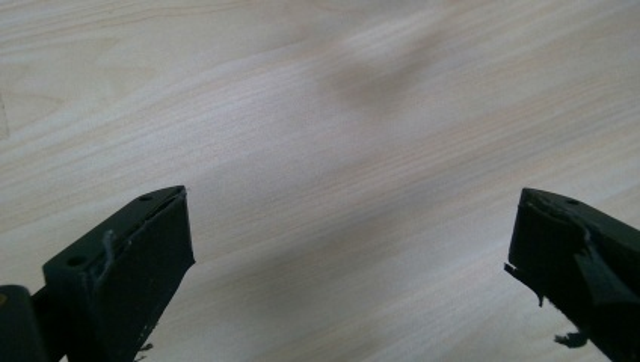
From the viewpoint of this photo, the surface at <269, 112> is 15.0 centimetres away.
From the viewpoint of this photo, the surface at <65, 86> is 14.5 centimetres away.
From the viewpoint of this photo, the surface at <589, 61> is 16.8 centimetres away.
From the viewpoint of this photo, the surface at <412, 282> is 13.8 centimetres away.
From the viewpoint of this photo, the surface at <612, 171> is 15.6 centimetres away.
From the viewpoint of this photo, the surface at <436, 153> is 15.1 centimetres away.
